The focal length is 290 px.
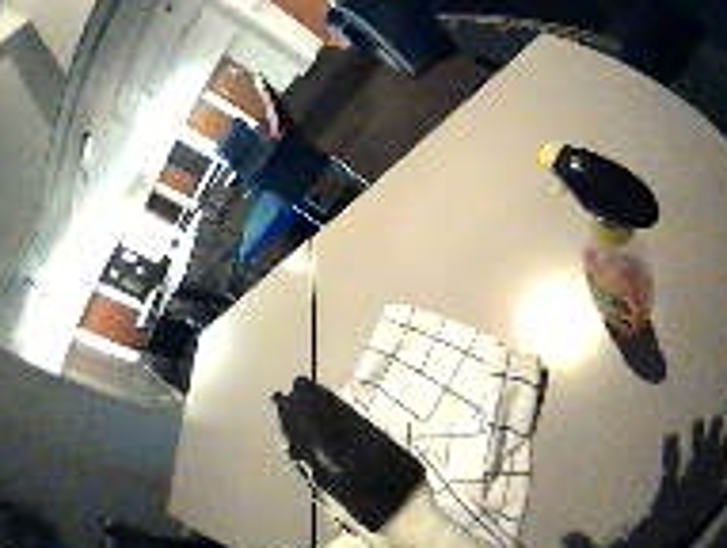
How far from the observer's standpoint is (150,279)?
4739mm

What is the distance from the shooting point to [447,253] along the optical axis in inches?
20.06

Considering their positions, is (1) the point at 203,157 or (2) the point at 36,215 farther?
(1) the point at 203,157

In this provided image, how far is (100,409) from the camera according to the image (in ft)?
4.354

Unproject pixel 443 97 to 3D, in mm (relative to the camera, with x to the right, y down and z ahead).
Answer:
(697, -1366, 2074)

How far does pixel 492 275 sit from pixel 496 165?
0.213 metres

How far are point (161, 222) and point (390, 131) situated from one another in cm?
485.2

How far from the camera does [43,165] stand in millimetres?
2055

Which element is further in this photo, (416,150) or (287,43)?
(287,43)

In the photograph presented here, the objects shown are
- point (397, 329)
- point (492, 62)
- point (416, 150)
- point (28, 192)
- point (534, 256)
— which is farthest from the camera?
point (28, 192)

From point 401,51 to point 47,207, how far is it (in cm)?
502.8

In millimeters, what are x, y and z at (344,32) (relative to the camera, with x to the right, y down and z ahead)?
(-70, -3374, 3292)

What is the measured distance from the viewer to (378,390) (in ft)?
1.555

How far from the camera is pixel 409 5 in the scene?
1816 millimetres

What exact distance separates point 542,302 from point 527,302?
0.021m

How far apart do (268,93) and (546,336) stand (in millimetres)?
4730

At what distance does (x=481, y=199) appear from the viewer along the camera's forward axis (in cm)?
50.0

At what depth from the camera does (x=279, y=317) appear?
0.807 meters

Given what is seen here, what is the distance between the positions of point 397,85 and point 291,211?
1938mm

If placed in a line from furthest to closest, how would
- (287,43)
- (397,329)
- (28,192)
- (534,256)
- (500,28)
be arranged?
(287,43) > (28,192) > (500,28) > (397,329) > (534,256)

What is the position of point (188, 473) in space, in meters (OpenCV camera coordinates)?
(-0.556, 0.717, 0.760)

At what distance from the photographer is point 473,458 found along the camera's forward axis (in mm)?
305
